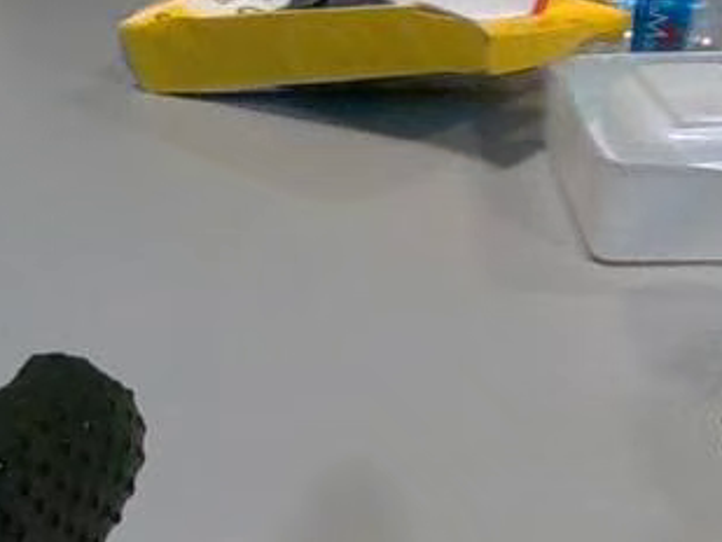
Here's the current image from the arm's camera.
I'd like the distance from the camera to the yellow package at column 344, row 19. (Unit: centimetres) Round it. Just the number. 34
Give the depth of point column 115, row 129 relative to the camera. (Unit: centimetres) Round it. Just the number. 37
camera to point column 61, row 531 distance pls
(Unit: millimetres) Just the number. 82
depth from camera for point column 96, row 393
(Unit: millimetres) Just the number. 91
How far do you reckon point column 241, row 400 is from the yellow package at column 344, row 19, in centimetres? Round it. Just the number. 17
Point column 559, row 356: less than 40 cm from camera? yes
